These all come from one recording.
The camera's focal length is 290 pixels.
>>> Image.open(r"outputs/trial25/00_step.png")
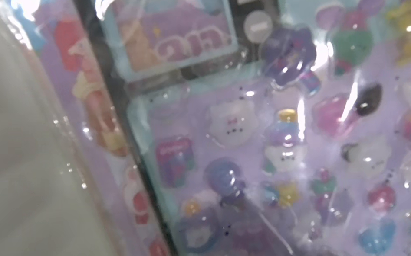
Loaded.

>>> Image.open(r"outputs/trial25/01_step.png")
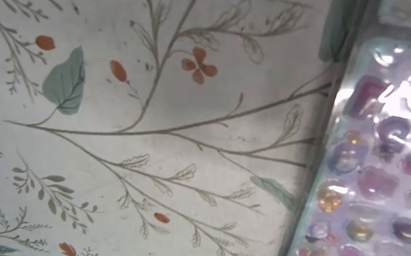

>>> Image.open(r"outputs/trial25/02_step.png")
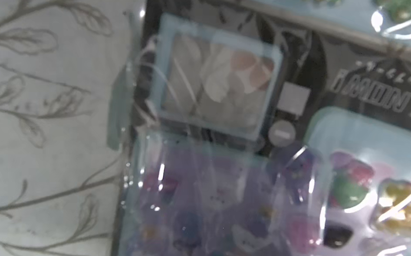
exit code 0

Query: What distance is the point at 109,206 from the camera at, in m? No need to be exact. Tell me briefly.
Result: Estimated at 0.09m.
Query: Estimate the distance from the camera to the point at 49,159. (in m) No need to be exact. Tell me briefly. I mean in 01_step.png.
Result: The depth is 0.16m.
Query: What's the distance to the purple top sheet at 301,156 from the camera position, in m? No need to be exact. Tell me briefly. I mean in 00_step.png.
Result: It's 0.08m away.
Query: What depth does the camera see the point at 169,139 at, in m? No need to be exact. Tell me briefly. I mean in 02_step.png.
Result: Approximately 0.08m.
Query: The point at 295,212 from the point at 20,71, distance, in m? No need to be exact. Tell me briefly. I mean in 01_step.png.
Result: That's roughly 0.13m.
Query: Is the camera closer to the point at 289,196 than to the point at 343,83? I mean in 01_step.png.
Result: nope
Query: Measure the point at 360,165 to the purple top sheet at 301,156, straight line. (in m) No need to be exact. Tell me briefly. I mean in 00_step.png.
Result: I'd say 0.02m.
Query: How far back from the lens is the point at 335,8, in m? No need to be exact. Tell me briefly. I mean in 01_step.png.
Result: Close to 0.08m.
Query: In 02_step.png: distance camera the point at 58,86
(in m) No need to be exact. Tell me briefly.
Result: Roughly 0.08m from the viewpoint.
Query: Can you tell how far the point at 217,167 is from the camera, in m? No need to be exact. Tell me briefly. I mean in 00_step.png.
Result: Estimated at 0.08m.
